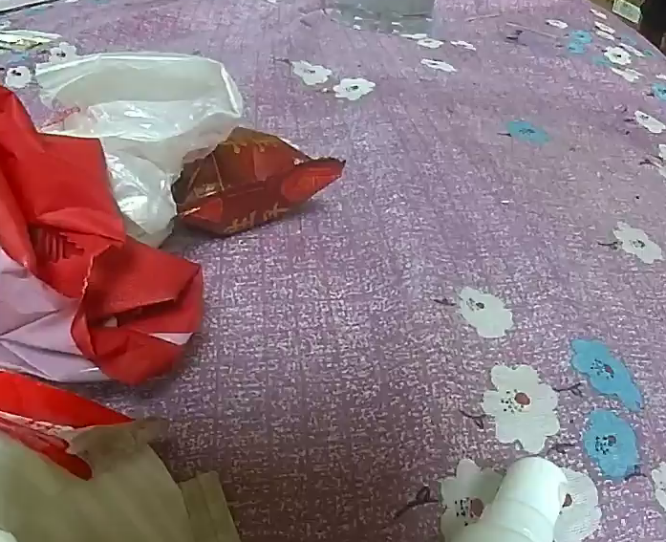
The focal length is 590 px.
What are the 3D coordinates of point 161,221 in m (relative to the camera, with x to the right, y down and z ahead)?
(-0.040, -0.013, 0.135)

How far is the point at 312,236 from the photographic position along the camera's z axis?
19.6 centimetres

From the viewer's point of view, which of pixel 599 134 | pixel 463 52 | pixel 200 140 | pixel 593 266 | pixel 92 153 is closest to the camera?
pixel 92 153

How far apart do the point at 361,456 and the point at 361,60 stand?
0.272m

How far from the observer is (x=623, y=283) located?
0.645ft

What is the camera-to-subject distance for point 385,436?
0.448 ft

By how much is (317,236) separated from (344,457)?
85mm

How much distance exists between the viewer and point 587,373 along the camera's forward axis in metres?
0.160

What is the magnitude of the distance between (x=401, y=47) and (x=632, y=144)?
6.18 inches

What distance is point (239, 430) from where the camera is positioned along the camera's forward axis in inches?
5.29

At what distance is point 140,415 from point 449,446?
7.6 centimetres

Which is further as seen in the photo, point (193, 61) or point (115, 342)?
point (193, 61)

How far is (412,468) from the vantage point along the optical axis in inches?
5.12

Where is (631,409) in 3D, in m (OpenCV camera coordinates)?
(0.087, 0.034, 0.151)

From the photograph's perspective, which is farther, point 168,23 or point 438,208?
point 168,23

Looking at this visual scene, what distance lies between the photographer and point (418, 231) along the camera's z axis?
0.668 feet

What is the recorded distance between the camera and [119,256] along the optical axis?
122 mm

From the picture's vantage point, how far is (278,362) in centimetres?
15.2

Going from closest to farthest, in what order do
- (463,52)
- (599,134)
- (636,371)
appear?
1. (636,371)
2. (599,134)
3. (463,52)

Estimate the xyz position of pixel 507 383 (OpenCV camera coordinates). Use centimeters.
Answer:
(4.8, 2.9, 15.4)

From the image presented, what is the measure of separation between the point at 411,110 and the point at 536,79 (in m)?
0.121

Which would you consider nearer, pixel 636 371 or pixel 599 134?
pixel 636 371

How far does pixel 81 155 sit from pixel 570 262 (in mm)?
163
